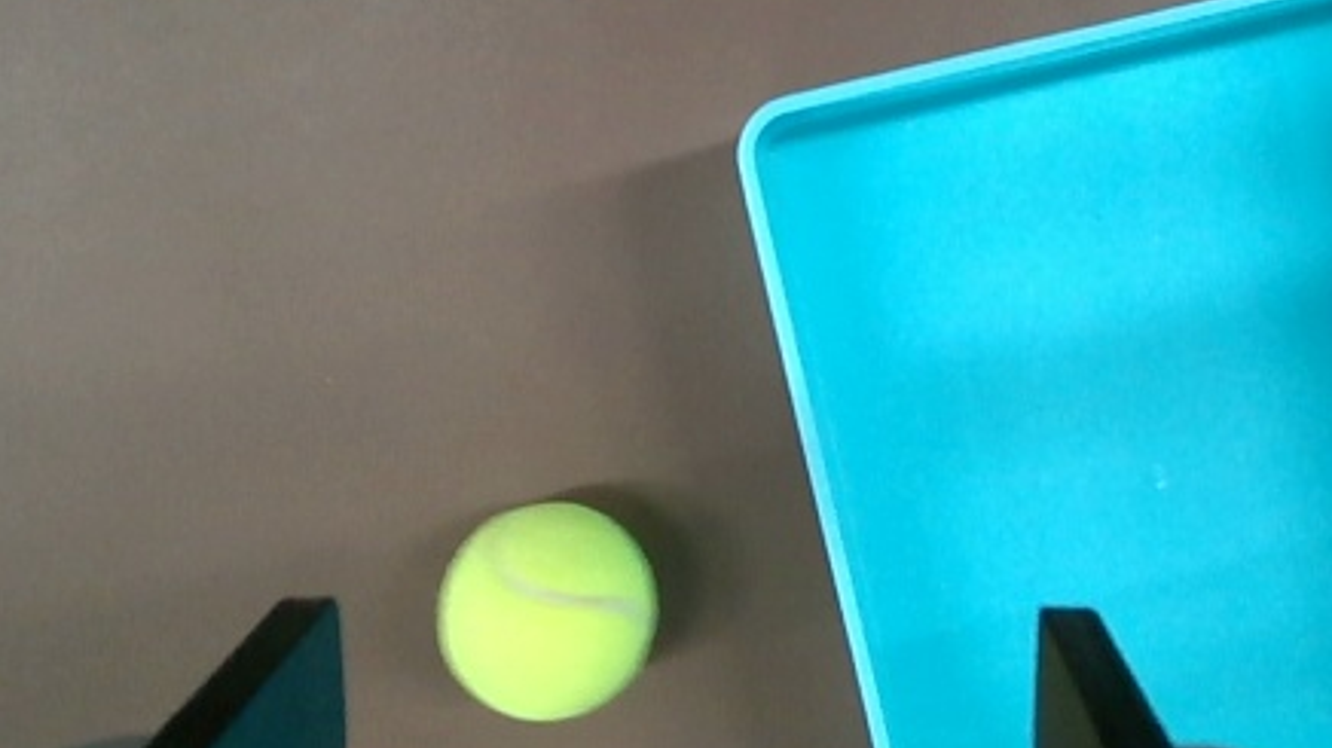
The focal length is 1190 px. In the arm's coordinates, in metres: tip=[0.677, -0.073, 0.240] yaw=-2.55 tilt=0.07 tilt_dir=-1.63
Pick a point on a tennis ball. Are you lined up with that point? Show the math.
Tennis ball: at (545, 615)
Going straight down, the gripper lands at: (707, 338)
Offset right in the picture: about -0.051 m
Offset up in the picture: about -0.078 m
Picture right, in the arm's axes = (cos(yaw), sin(yaw)) = (cos(-2.55), sin(-2.55)) = (-0.830, -0.558)
Picture up, in the arm's axes = (-sin(yaw), cos(yaw)) = (0.558, -0.830)
Move = offset right * picture right + offset up * picture up = -0.051 * (-0.830, -0.558) + (-0.078) * (0.558, -0.830) = (-0.001, 0.093) m
Goal = tip + move = (0.677, -0.073) + (-0.001, 0.093) = (0.676, 0.020) m
Distance to move = sqrt((-0.001)^2 + 0.093^2) = 0.093 m
Lined up (within 0.02 m)? 0.093 >= 0.02, so no
